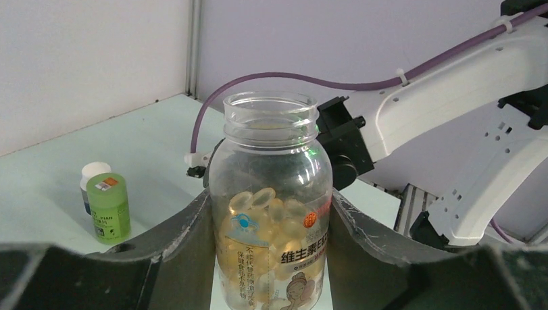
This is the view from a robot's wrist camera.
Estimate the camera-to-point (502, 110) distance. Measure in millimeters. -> 334
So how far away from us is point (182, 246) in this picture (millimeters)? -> 82
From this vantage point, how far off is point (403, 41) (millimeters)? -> 633
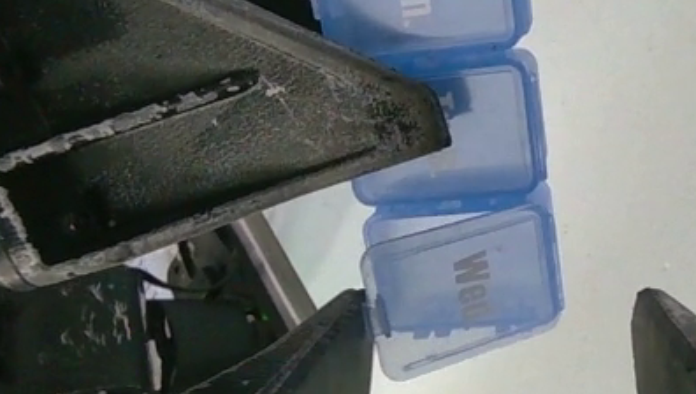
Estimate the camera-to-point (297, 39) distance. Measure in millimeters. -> 142
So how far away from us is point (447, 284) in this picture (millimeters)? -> 147
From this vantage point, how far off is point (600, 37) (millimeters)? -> 321
